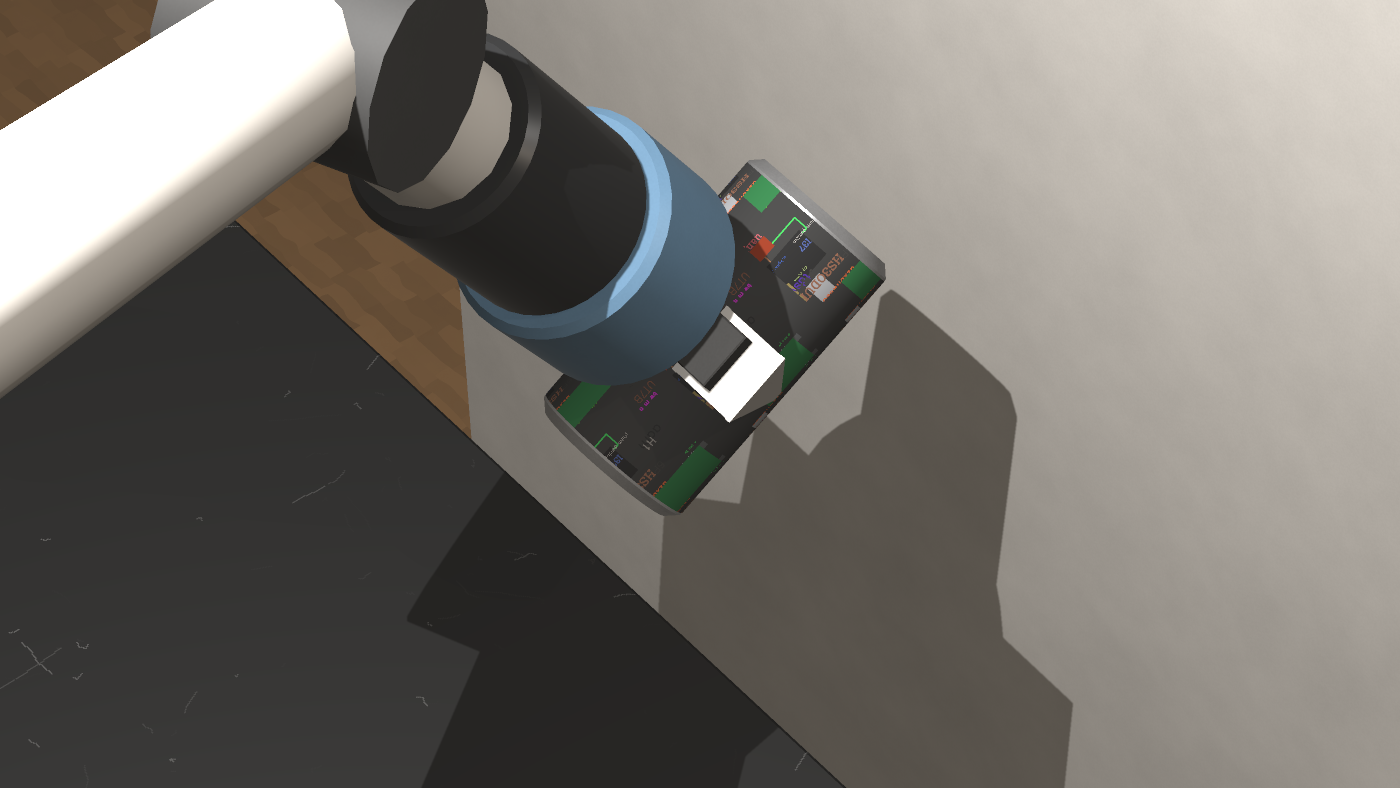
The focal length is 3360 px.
Need depth of the spot at pixel (321, 25) from the camera. [feet] A rough figure will do. Answer in JSON.
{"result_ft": 3}
how far behind the spot at pixel (1375, 487), depth-wise, is the spot at pixel (509, 26)? [feet] A rough figure will do. Answer in JSON.
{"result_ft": 1}
How far back from the lens is the spot at pixel (728, 468)? [feet] A rough figure will do. Answer in JSON.
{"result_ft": 5}
